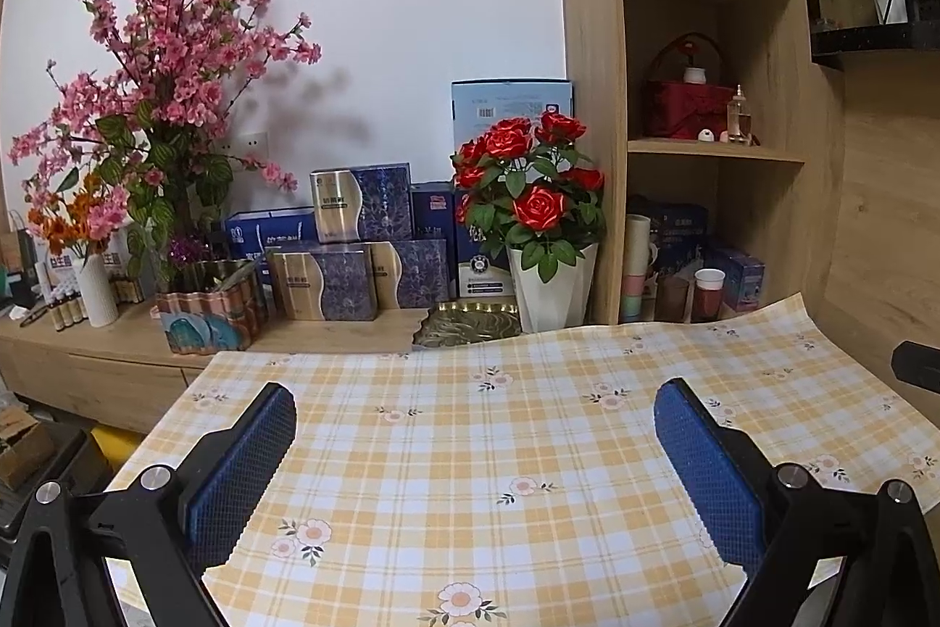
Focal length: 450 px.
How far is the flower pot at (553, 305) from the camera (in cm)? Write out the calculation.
Physical span ≈ 14.1 cm
Edges: (515, 291), (590, 286)
Span in the image = √((590 − 515)² + (291 − 286)²) = 75 px
Depth = focal length × physical span ÷ span in the image = 450 × 14.1 ÷ 75 = 84.6 cm
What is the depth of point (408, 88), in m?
1.021
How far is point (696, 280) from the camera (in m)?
0.840
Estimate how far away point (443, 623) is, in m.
0.294
